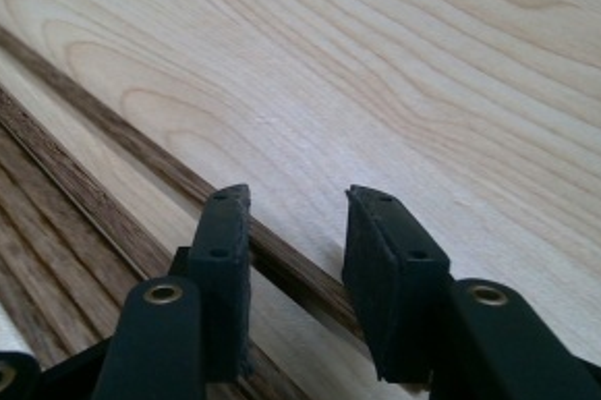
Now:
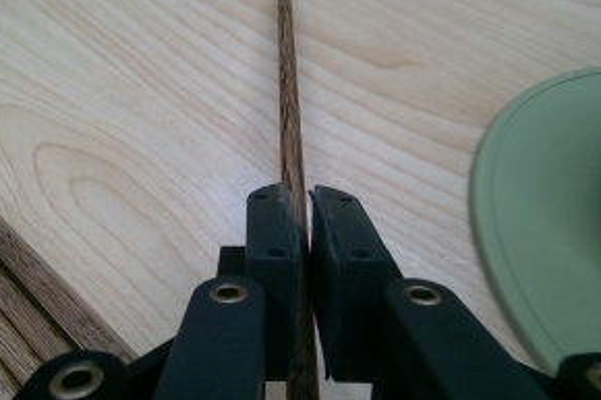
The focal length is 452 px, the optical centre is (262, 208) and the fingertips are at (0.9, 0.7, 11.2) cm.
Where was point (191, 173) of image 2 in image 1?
[307, 128]
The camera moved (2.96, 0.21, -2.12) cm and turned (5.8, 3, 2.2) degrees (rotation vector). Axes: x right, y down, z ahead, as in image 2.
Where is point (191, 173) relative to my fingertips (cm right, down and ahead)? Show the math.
Same point in image 1: (307, 128)
Lens distortion: small
Without the rotation = (307, 128) rotated by (-5.8, -3, -2.2) degrees = (281, 174)
Shift in x = 281 − 191 = 90 px
Pixels from centre = 281 − 262 = 19 px
Depth = (focal length × move right − pixels from centre × move ahead) / shift = (452 × 2.96 − 19 × (-2.12)) / 90 = (1337.92 − (-40.28)) / 90 = 1378.2 / 90 = 15.3 cm
Right of the camera = (x − centre x) × depth / focal length = (191 − 262) × 15.3 / 452 = -2.4 cm
Down from the camera = (y − centre y) × depth / focal length = (173 − 208) × 15.3 / 452 = -1.2 cm
Offset = (right, down, depth) − fingertips = (-2.4, -1.2, 15.3) − (0.9, 0.7, 11.2) = (-3.3, -1.9, 4.1) cm
Between the fingers? no
